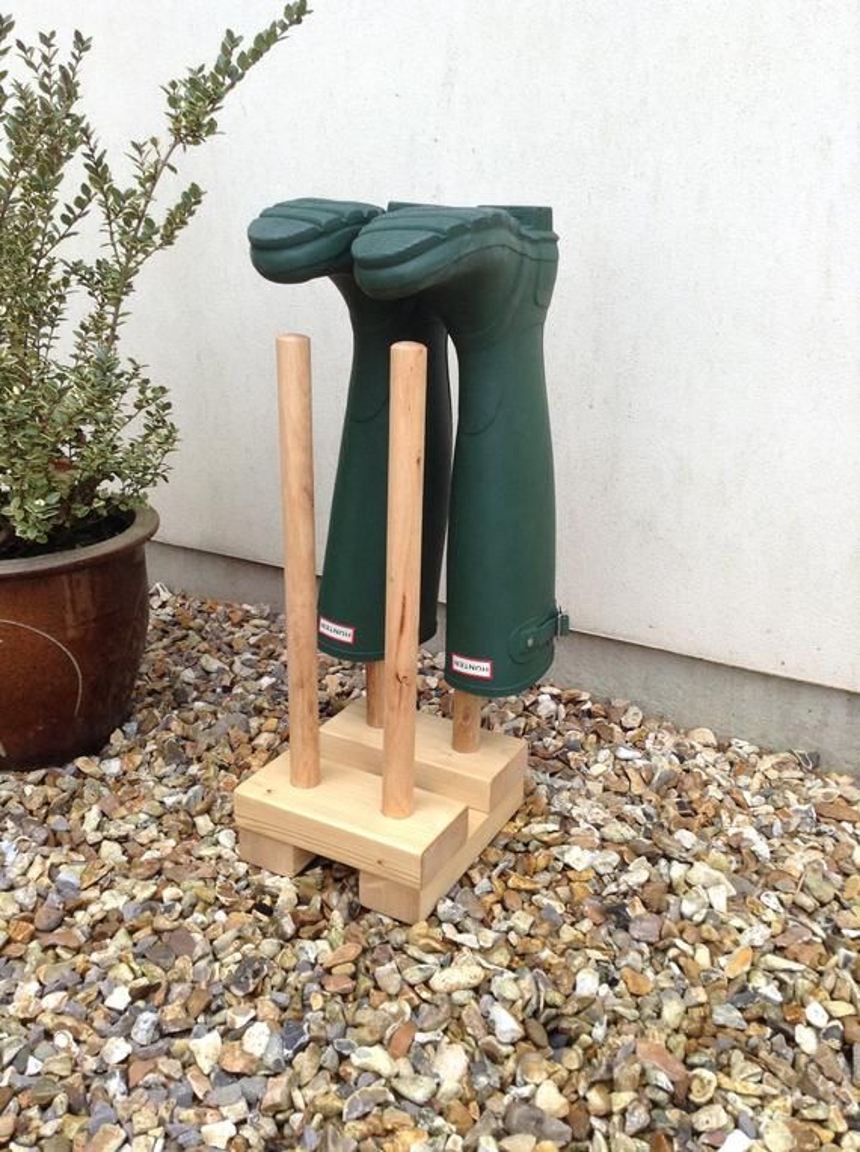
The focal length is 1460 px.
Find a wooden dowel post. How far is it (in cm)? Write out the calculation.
Location: (405, 572)
Endpoints: (400, 817), (405, 341)
Apparent size = sqrt((405 - 400)^2 + (817 - 341)^2) = 476 px
Actual size ≈ 36.4 cm
Depth = focal length * actual size / apparent size = 1460 * 36.4 / 476 = 111.6 cm
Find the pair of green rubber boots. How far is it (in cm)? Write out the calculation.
Location: (492, 421)
Endpoints: (406, 209), (479, 693)
Apparent size = sqrt((479 - 406)^2 + (693 - 209)^2) = 489 px
Actual size ≈ 39.0 cm
Depth = focal length * actual size / apparent size = 1460 * 39.0 / 489 = 116.4 cm
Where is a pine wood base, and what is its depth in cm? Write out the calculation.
Location: (361, 822)
Endpoints: (237, 825), (521, 797)
Apparent size = sqrt((521 - 237)^2 + (825 - 797)^2) = 285 px
Actual size ≈ 23.8 cm
Depth = focal length * actual size / apparent size = 1460 * 23.8 / 285 = 121.9 cm
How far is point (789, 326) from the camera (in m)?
1.327
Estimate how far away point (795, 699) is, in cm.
143.6
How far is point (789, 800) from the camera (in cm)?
136.8
